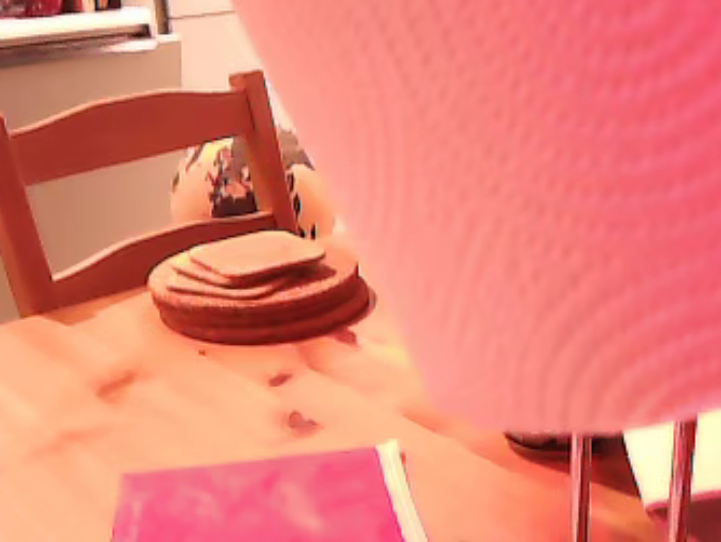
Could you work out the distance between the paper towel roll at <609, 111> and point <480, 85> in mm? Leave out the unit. 19
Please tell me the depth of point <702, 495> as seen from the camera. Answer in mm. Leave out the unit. 418
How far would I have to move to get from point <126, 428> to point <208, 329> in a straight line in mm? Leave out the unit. 146
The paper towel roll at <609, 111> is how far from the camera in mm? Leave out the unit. 140
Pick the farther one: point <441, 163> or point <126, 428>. point <126, 428>
